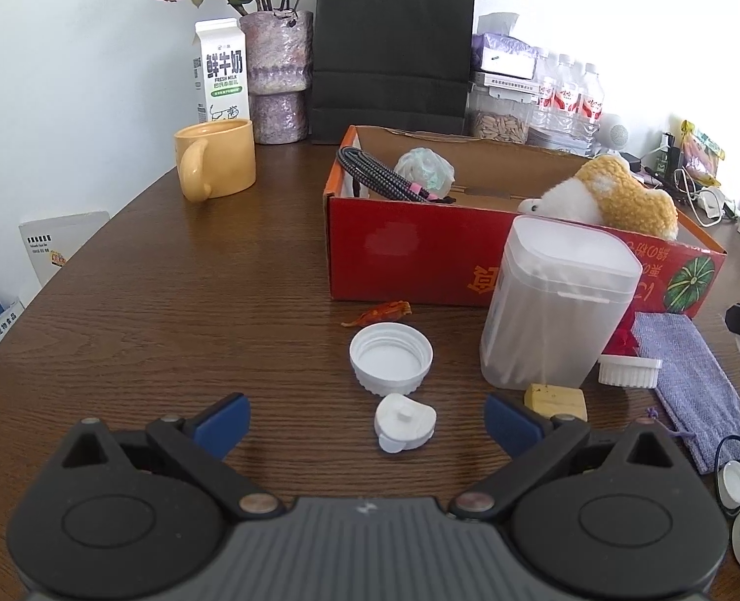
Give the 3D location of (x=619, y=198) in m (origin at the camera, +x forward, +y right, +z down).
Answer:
(0.226, 0.189, -0.078)

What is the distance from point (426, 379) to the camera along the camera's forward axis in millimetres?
191

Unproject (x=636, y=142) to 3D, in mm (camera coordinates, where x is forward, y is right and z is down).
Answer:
(646, 630, -376)

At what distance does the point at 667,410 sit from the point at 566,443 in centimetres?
16.3

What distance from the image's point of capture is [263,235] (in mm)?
310

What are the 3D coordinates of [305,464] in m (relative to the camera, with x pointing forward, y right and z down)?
(0.148, -0.028, 0.072)

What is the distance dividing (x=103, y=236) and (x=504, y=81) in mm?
585

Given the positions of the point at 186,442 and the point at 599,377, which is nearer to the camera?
the point at 186,442

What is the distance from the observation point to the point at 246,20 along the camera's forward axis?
440 mm

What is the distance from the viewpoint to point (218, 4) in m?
0.491

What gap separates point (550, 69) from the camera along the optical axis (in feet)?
1.814

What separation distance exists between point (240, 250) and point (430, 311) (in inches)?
6.43

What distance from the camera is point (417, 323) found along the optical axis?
8.89 inches

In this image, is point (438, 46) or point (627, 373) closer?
point (627, 373)

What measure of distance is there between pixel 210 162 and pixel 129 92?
20.21 inches

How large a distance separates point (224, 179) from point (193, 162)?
60mm

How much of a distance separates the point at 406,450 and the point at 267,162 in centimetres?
46.3

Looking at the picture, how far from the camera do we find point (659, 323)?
0.223m

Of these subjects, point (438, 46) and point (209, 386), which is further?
point (438, 46)

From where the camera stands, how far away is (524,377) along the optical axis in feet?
0.573

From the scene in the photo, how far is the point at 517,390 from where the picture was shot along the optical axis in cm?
18.2

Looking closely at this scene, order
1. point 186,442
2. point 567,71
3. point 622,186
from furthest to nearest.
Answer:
1. point 567,71
2. point 622,186
3. point 186,442

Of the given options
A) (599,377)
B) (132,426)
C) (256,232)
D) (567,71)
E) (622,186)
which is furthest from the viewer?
(567,71)
